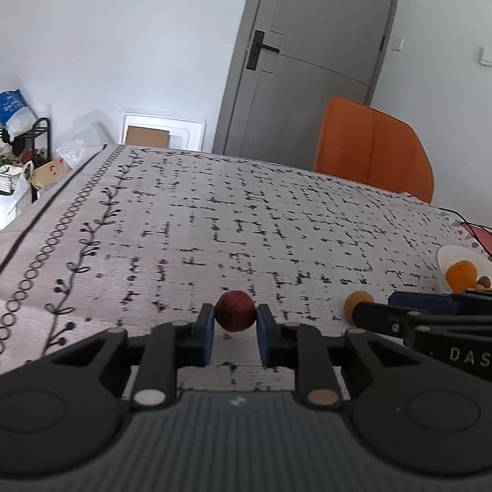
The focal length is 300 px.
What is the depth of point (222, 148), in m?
1.657
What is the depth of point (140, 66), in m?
1.334
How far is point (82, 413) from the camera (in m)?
0.048
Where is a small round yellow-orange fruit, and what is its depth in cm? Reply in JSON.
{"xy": [461, 276], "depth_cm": 24.9}
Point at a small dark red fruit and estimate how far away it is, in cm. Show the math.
Position in the image: (234, 308)
Opposite edges: (235, 290), (235, 332)
Size in pixels = 332 - 290 = 42 px
Actual size ~ 2.0 cm
Depth = focal length * actual size / size in pixels = 300 * 2.0 / 42 = 14.3 cm
